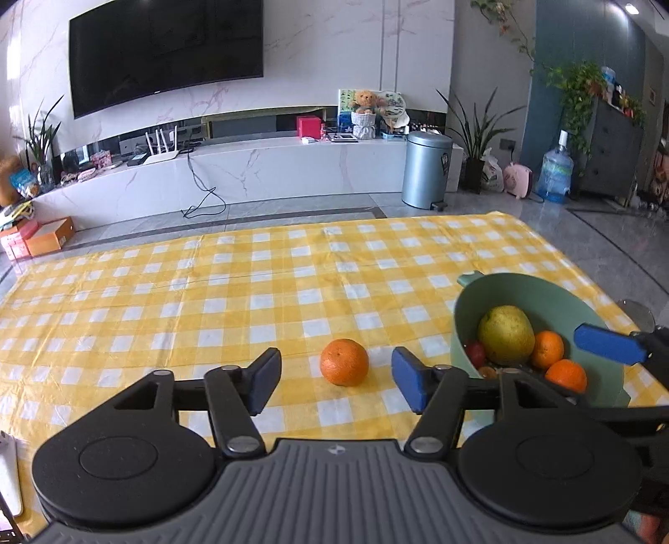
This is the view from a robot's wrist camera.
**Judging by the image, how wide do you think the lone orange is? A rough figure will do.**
~48 millimetres

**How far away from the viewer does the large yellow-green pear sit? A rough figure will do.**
~283 millimetres

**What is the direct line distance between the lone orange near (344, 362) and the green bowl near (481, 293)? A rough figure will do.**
~164 millimetres

